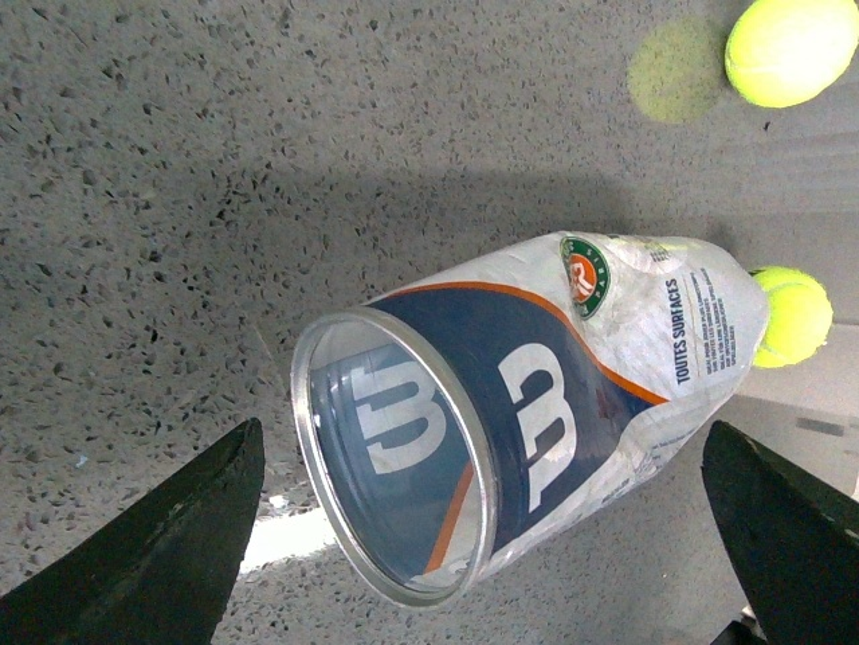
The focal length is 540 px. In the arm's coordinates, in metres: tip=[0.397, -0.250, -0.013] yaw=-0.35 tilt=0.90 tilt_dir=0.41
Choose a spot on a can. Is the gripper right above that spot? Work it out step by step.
Can: pixel (478, 406)
Where the gripper would land: (464, 441)
Offset right in the picture ≈ 0.005 m
Offset up in the picture ≈ 0.006 m
Picture right, in the arm's axes = (cos(yaw), sin(yaw)) = (cos(-0.35), sin(-0.35)) = (0.939, -0.343)
Picture up, in the arm's axes = (-sin(yaw), cos(yaw)) = (0.343, 0.939)
Move = offset right × picture right + offset up × picture up = 0.005 × (0.939, -0.343) + 0.006 × (0.343, 0.939) = (0.007, 0.004) m
Goal = tip + move = (0.397, -0.250) + (0.007, 0.004) = (0.404, -0.246) m
Length of the move = √(0.007² + 0.004²) = 0.008 m
Lined up (within 0.02 m)? 0.008 < 0.02, so yes
